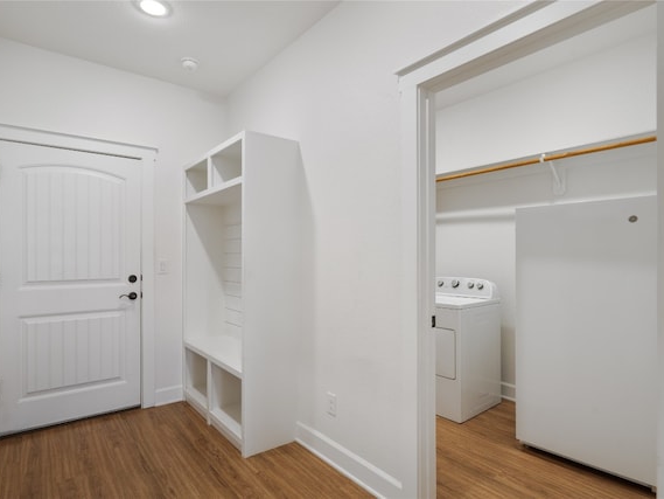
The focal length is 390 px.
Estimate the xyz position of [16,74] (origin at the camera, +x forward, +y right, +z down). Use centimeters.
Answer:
(254, -211, -117)

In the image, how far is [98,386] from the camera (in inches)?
111

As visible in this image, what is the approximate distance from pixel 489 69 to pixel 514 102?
1823 mm

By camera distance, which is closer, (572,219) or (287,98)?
(572,219)

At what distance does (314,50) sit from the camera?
7.89 feet

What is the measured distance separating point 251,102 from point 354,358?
2158 mm

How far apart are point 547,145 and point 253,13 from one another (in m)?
2.25

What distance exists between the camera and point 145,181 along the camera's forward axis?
3.05 metres

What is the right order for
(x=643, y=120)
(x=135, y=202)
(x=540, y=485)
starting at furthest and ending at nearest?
(x=135, y=202) → (x=643, y=120) → (x=540, y=485)

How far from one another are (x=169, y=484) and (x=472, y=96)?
3.56m

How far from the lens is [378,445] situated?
1.94m

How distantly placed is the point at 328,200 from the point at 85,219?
1851 millimetres

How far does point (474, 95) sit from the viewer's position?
11.1 ft

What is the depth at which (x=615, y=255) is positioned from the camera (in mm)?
2058

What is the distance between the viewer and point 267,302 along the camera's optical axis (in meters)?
2.36

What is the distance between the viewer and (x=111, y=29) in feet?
7.93

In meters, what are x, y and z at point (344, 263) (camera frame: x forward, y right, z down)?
(2.16, 0.07, 0.08)

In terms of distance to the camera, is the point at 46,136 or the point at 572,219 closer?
the point at 572,219

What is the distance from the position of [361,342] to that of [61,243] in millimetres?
2233

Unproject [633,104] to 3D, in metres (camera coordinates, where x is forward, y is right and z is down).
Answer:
(2.50, 1.89, -0.91)

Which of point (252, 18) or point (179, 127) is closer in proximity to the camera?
point (252, 18)

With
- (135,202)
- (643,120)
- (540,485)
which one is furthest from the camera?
(135,202)

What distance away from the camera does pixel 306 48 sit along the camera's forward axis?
2477mm
